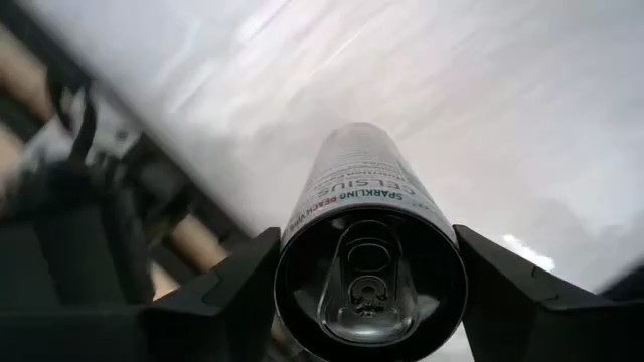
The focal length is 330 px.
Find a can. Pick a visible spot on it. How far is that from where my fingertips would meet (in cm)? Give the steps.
Where the fingertips would meet: pixel (355, 240), depth: about 11.0 cm
Can: pixel (369, 286), depth: about 8.4 cm
Forward = object depth - fingertip depth = 8.4 - 11.0 = -2.6 cm
Right of the fingertips: about 0.2 cm
Down from the fingertips: about 0.7 cm
Distance = sqrt(forward^2 + right^2 + down^2) = sqrt((-2.6)^2 + 0.2^2 + 0.7^2) = 2.7 cm
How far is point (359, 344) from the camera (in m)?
0.09
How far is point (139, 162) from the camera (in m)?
0.21
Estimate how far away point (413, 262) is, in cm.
8.3
